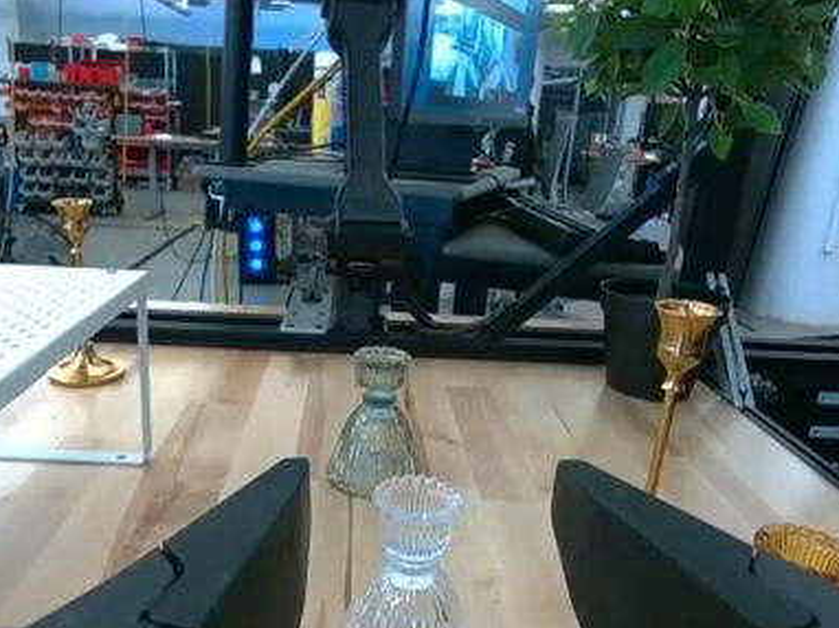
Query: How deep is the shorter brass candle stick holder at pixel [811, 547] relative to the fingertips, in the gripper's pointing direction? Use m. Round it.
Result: Approx. 0.15 meters.
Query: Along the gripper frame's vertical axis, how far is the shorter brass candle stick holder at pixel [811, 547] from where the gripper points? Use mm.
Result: Move 117 millimeters down.
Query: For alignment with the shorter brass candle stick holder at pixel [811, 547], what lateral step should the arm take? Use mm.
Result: From here, 173 millimeters right.
